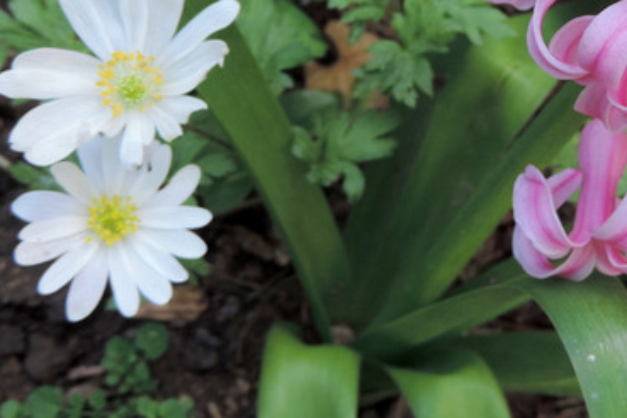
Find the depth of the white anemone flower at pixel (116, 65). Give it in centimetres. Just the number.
Answer: 26.0
